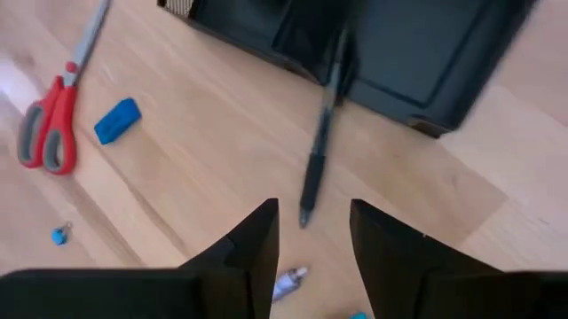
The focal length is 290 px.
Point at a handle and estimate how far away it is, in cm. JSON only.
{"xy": [316, 164], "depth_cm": 20.0}
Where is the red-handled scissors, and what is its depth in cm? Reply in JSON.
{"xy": [46, 142], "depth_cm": 28.3}
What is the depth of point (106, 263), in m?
0.277
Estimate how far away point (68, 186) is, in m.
0.290
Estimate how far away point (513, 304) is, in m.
0.039
